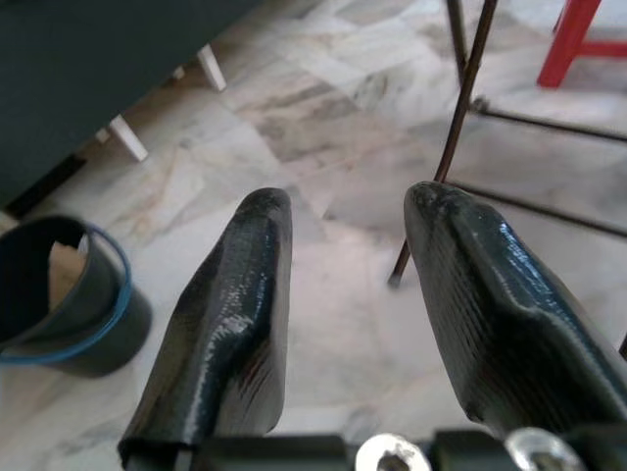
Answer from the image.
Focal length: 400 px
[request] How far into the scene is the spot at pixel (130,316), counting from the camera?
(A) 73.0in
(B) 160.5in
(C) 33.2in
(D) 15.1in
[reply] C
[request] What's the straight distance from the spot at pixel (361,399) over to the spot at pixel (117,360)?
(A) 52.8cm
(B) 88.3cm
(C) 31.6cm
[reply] A
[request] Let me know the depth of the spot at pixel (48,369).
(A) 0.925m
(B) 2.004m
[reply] A
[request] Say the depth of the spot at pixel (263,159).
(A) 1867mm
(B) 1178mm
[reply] B
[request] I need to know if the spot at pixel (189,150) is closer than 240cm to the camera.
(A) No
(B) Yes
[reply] B
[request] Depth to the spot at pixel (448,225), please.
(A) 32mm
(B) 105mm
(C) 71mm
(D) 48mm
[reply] C
